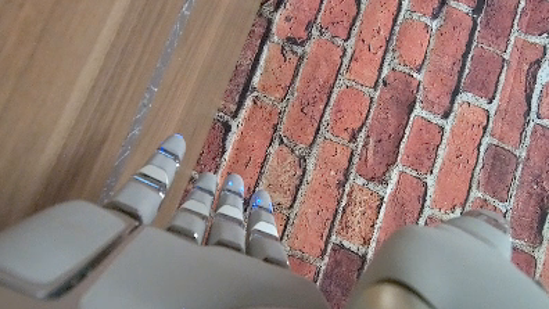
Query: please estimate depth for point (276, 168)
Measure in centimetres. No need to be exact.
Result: The camera is 51 centimetres from point (276, 168).
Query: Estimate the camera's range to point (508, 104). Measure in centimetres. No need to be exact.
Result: 57 centimetres or so.
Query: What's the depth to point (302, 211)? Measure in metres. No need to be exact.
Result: 0.50 metres from the camera.
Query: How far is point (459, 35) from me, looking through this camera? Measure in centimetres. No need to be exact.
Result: 58 centimetres, roughly.
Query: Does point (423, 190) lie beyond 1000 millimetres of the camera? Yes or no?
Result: No
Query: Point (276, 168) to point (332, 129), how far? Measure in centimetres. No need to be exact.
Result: I get 11 centimetres.
